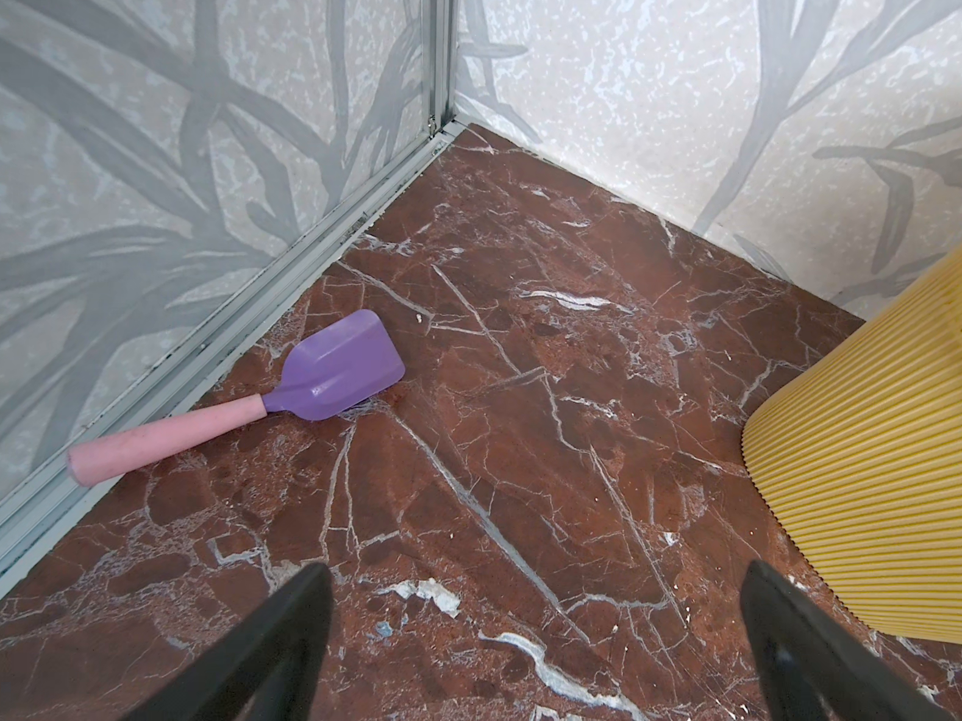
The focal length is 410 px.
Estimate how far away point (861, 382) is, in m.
0.276
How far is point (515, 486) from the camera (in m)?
0.328
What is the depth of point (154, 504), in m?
0.270
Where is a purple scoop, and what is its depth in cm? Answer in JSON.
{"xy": [344, 364], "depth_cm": 32.4}
